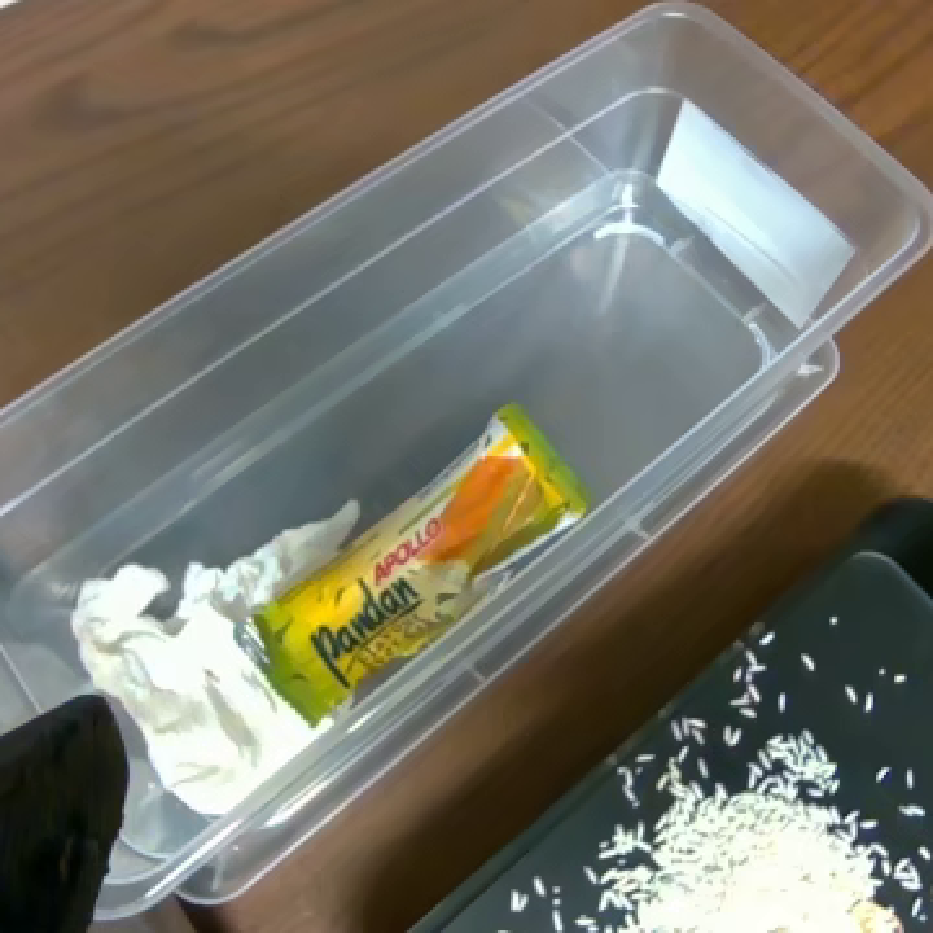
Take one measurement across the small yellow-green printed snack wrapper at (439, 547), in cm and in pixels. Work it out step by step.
Actual size: about 13.1 cm
Endpoints: (273, 685), (553, 454)
Size in the image = sqrt((553 - 273)^2 + (685 - 454)^2) = 363 px
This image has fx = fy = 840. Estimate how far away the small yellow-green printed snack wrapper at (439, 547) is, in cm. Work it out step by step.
Distance from the camera = focal length * actual size / size in the image = 840 * 13.1 / 363 = 30.3 cm
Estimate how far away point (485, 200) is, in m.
0.317
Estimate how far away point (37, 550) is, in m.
0.281
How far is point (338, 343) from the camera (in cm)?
33.0
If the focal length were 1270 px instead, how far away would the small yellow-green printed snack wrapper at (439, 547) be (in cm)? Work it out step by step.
Distance from the camera = focal length * actual size / size in the image = 1270 * 13.1 / 363 = 45.8 cm
